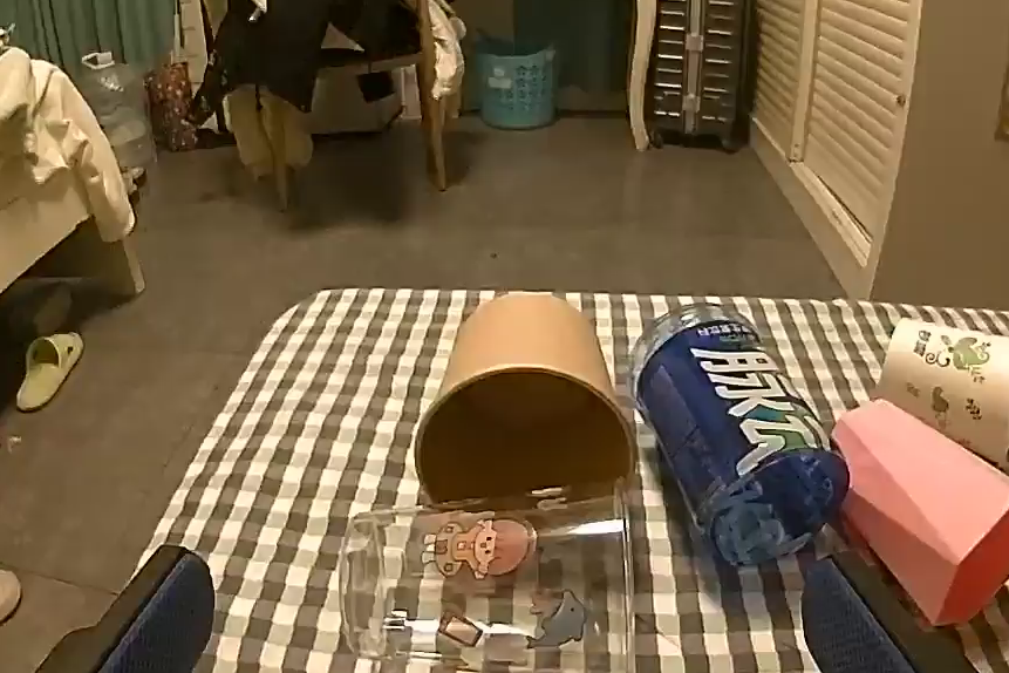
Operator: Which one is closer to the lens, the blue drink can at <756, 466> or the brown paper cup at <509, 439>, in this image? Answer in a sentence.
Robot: For the blue drink can at <756, 466> versus the brown paper cup at <509, 439>, closer to the camera is the blue drink can.
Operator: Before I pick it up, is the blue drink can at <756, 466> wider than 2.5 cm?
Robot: Yep
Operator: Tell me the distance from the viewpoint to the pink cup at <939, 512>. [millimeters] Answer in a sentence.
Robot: The estimated depth of the pink cup at <939, 512> from the camera is 239 mm.
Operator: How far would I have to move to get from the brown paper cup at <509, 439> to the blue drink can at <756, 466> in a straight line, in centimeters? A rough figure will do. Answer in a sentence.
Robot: The brown paper cup at <509, 439> and the blue drink can at <756, 466> sit about 11 cm from each other.
